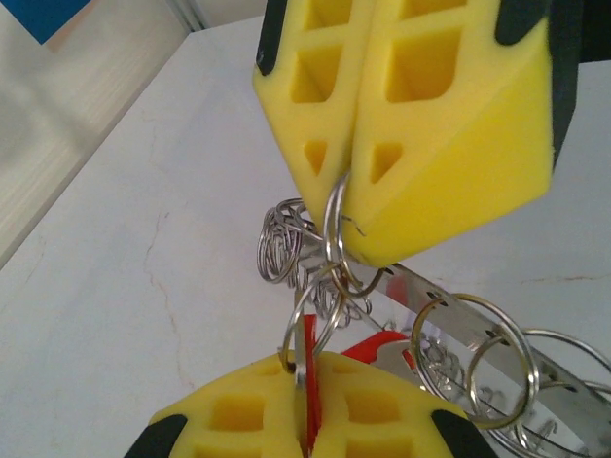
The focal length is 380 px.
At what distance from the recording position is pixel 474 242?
0.841ft

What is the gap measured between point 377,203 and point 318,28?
4.0cm

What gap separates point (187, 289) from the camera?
1.083 feet

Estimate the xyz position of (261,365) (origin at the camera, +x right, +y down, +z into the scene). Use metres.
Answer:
(-0.010, 0.030, 0.083)

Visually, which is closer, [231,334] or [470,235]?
[470,235]

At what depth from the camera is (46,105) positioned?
52.8 cm

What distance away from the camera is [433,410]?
63 millimetres

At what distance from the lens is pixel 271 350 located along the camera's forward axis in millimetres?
266

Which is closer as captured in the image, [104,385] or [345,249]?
[345,249]

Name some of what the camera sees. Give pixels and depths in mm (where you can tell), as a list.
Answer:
- split ring (335, 226)
- red key (310, 415): 64 mm
- keyring (464, 296)

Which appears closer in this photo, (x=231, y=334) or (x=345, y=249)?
(x=345, y=249)

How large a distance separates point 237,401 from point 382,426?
1.09 inches

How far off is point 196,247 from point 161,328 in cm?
7.9

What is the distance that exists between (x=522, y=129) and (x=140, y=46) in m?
0.736

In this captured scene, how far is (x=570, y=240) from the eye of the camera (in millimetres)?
234

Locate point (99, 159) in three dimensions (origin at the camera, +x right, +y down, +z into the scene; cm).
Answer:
(-29.1, -9.8, 53.6)

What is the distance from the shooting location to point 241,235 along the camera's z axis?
1.125 ft

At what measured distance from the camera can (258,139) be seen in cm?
42.0
